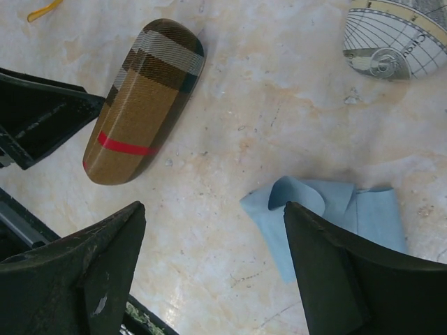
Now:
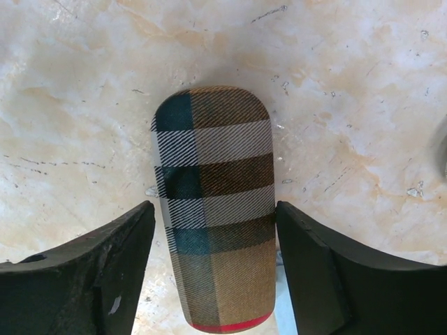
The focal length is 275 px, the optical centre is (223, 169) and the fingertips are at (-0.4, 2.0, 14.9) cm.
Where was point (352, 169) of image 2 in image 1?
[284, 101]
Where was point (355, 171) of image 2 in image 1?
[288, 101]
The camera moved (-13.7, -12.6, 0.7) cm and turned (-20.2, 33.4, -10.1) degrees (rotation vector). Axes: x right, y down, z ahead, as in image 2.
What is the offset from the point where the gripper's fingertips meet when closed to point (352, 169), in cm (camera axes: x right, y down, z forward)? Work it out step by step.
Same point in image 1: (284, 101)
Lens distortion: small
With the camera's turn undone = (284, 101) rotated by (20.2, -33.4, 10.1) degrees = (138, -25)
Shift in x = 138 - 352 = -214 px
Pixels from centre = 138 - 223 = -85 px
Depth = (focal length * move right - pixels from centre * move ahead) / shift = (275 * (-13.7) - (-85) * 0.7) / (-214) = (-3767.5 - (-59.5)) / (-214) = -3708 / (-214) = 17.3 cm
Right of the camera = (x - centre x) * depth / focal length = (352 - 223) * 17.3 / 275 = 8.1 cm
Down from the camera = (y - centre y) * depth / focal length = (169 - 169) * 17.3 / 275 = 0.0 cm
From the fingertips = (right, down, depth) - fingertips = (8.1, 0.0, 17.3) - (-0.4, 2.0, 14.9) = (8.5, -2.0, 2.4) cm
Would closing now pinch that exact spot? no
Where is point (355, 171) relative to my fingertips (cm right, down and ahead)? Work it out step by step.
Same point in image 1: (288, 101)
Lens distortion: small
With the camera's turn undone = (288, 101) rotated by (20.2, -33.4, 10.1) degrees = (142, -23)
Shift in x = 142 - 355 = -213 px
Pixels from centre = 142 - 223 = -81 px
Depth = (focal length * move right - pixels from centre * move ahead) / shift = (275 * (-13.7) - (-81) * 0.7) / (-213) = (-3767.5 - (-56.7)) / (-213) = -3710.8 / (-213) = 17.4 cm
Right of the camera ≈ 8.5 cm
Down from the camera ≈ 0.1 cm
From the fingertips = (right, down, depth) - fingertips = (8.5, 0.1, 17.4) - (-0.4, 2.0, 14.9) = (8.9, -1.9, 2.5) cm
Would closing now pinch that exact spot? no
